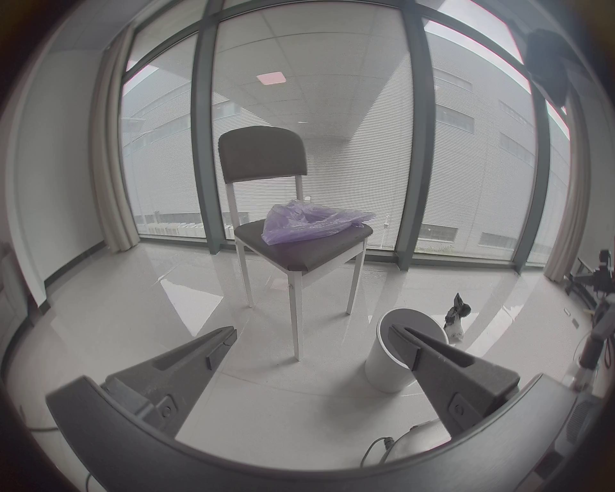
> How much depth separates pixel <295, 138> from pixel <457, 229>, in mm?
370
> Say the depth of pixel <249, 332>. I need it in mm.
654
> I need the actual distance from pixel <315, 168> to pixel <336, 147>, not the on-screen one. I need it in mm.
197
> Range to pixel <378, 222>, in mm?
1131
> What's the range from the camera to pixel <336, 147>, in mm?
954
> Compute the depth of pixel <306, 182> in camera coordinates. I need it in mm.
1083
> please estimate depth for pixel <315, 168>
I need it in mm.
1036
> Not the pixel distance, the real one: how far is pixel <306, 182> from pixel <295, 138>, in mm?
444
